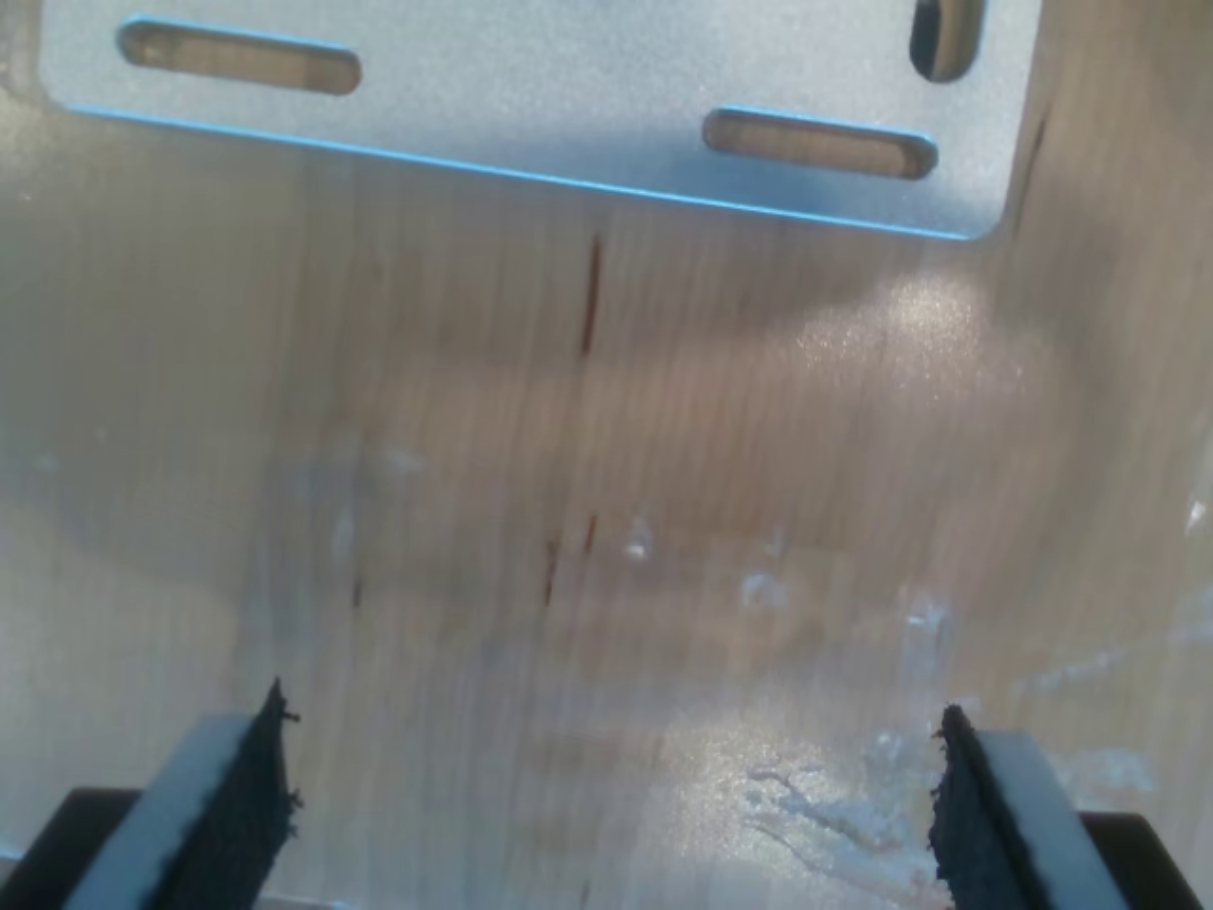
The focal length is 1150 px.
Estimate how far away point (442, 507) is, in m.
0.17
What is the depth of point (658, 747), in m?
0.18
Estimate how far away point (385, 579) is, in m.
0.17
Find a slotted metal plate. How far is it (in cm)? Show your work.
Pixel: (588, 93)
Edges: (131, 118), (1020, 118)
Apparent size = 1020 - 131 = 889 px
True size: about 12.1 cm
Distance from the camera = focal length * true size / apparent size = 1150 * 12.1 / 889 = 15.7 cm
